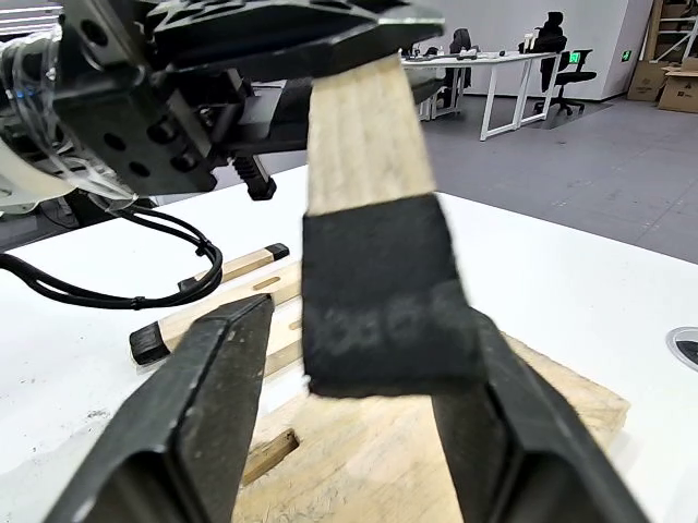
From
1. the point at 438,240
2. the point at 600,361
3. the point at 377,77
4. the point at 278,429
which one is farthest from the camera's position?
the point at 600,361

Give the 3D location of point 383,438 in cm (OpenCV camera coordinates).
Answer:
(2.2, 9.2, 19.3)

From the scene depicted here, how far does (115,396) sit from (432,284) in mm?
302

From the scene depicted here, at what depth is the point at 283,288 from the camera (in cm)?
32.7

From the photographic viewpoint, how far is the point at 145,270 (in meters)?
0.425

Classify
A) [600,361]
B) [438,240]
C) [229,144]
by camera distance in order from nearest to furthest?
1. [438,240]
2. [229,144]
3. [600,361]

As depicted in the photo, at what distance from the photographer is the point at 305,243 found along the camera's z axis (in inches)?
2.80

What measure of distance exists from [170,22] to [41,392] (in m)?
0.316

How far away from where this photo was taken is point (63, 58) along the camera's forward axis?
4.02 inches

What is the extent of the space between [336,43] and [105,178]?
120mm

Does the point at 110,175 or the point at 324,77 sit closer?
the point at 324,77

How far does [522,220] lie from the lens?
1.442 ft

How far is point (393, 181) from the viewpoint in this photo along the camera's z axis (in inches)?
2.97

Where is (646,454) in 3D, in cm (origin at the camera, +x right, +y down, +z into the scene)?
(18.1, 10.5, 19.7)

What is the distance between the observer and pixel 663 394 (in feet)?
0.748

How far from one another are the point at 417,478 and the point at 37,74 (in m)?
0.247

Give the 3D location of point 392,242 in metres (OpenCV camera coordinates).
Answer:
(0.009, -0.008, 0.067)

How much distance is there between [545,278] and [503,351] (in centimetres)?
32.0

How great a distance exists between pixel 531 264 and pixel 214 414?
378 millimetres

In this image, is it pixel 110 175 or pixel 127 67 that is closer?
pixel 127 67

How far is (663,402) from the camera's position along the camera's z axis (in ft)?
0.732

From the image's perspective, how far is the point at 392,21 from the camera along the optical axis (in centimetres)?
9.0

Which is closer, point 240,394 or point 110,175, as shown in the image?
point 240,394
